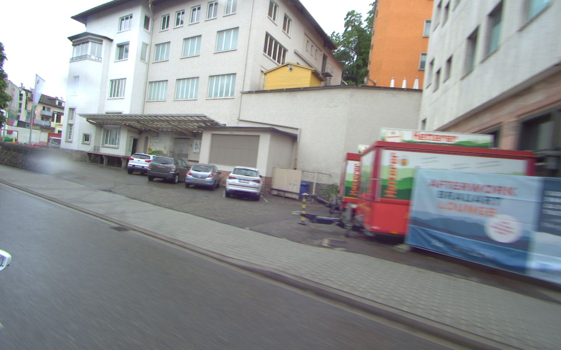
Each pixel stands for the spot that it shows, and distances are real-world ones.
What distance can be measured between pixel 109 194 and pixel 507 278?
1341 cm

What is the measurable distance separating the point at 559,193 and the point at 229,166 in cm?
1809

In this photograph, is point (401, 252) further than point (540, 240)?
Yes

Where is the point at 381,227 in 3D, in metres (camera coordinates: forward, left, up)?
(7.10, -2.46, -1.06)

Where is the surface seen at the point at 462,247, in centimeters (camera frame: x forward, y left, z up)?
(608, -381, -131)

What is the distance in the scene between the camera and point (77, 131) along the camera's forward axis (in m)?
33.7

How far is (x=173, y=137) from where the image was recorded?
2999 centimetres

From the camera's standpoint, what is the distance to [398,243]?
8120 mm

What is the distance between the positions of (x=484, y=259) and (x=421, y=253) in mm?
1514

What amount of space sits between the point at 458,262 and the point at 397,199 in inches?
72.5

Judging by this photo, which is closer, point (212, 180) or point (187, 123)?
point (212, 180)

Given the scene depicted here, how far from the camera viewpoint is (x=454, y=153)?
6913 millimetres

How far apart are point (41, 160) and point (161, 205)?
1025 centimetres

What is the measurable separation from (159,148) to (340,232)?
89.0 feet

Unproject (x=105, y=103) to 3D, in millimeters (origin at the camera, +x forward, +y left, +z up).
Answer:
(34459, 21131, 9172)

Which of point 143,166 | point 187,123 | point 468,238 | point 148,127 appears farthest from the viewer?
point 148,127

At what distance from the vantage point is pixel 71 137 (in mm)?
34790

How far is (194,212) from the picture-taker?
9.79m

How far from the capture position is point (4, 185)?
11129 millimetres

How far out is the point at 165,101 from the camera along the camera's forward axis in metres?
31.1

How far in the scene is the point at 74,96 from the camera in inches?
1371

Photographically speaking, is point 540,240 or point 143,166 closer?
point 540,240

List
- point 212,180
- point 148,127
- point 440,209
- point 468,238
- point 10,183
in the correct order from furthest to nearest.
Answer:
point 148,127 → point 212,180 → point 10,183 → point 440,209 → point 468,238
